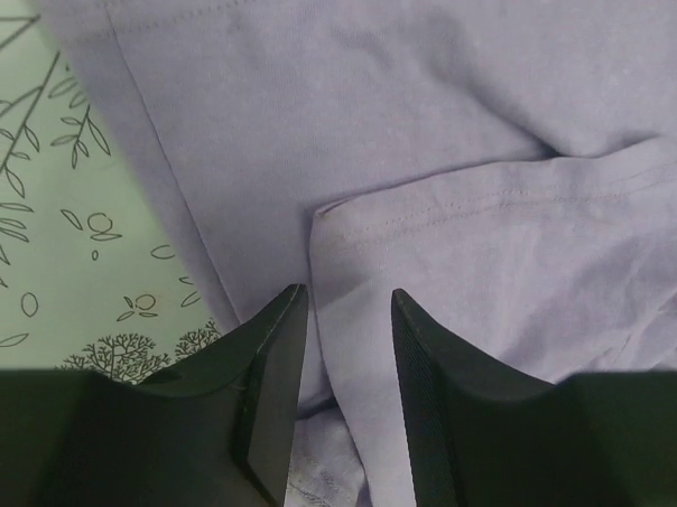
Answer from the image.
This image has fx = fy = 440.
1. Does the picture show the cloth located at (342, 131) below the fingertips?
no
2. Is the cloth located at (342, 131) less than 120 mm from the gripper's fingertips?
yes
